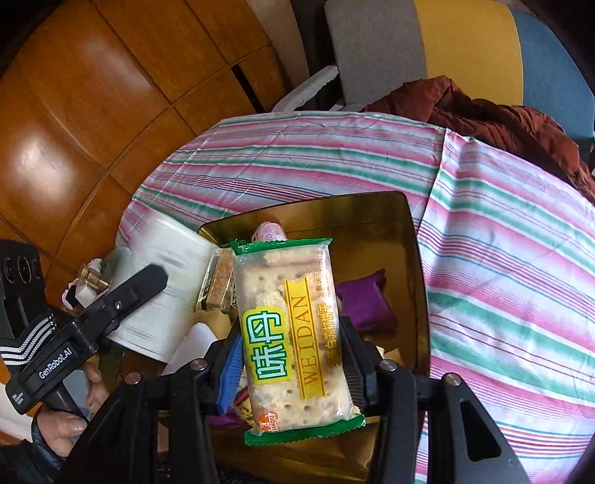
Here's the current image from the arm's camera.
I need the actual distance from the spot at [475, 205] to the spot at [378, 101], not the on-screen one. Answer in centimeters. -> The distance of the spot at [475, 205] from the spot at [378, 101] is about 39.0 centimeters.
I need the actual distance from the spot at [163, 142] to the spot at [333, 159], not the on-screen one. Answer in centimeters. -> The distance of the spot at [163, 142] from the spot at [333, 159] is about 79.0 centimeters.
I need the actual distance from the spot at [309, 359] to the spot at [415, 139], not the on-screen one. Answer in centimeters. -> The distance of the spot at [309, 359] from the spot at [415, 139] is about 38.0 centimeters.
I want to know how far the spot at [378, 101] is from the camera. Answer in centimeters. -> From the viewpoint of this photo, the spot at [378, 101] is 43.8 centimeters away.
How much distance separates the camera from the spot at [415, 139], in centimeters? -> The z-distance from the camera to the spot at [415, 139] is 30.6 centimeters.
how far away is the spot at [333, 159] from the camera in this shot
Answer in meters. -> From the lens, the spot at [333, 159] is about 0.353 meters away.
